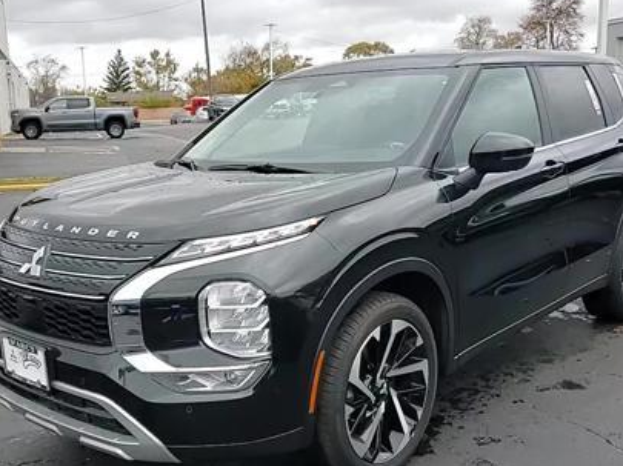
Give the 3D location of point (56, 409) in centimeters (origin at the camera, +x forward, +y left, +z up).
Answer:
(294, 102, -70)

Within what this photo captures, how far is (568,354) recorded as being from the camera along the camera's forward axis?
4.85 metres

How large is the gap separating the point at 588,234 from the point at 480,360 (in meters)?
1.00

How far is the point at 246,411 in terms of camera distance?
2696 millimetres

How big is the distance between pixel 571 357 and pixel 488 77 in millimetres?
1871

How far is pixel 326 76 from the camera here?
176 inches

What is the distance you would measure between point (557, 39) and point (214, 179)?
210ft

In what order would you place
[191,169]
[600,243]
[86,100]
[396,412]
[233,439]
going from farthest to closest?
[86,100]
[600,243]
[191,169]
[396,412]
[233,439]

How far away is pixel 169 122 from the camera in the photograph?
58.7m

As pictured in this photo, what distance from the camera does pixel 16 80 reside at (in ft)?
163

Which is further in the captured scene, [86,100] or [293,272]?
[86,100]

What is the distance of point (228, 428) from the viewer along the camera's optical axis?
2.70m

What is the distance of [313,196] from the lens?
9.97ft

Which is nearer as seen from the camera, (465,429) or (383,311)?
(383,311)

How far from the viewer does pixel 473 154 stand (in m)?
3.56

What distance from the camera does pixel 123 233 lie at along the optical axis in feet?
9.34

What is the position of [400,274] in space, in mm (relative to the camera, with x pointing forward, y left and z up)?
(3260, -379, -179)

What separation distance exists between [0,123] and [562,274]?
1429 inches

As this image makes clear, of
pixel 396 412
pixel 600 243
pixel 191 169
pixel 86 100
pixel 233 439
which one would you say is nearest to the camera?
pixel 233 439

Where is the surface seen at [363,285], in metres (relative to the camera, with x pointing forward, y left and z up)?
(3.01, -0.21, -0.21)

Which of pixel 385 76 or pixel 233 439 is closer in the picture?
pixel 233 439

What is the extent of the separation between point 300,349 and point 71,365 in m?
0.87

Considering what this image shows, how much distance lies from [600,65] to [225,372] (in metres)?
3.89
